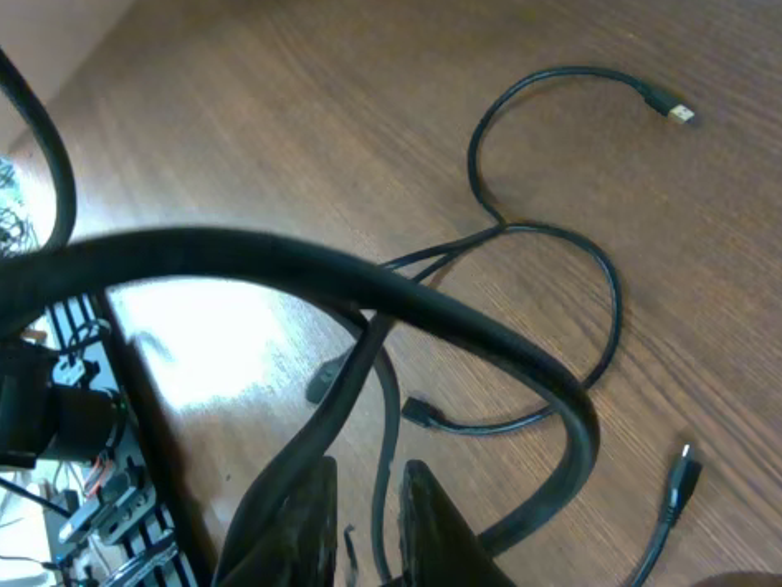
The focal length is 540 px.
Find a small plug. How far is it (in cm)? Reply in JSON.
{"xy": [683, 477], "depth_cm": 29.6}
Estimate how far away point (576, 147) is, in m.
0.391
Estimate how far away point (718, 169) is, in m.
0.342
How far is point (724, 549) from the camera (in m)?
0.279
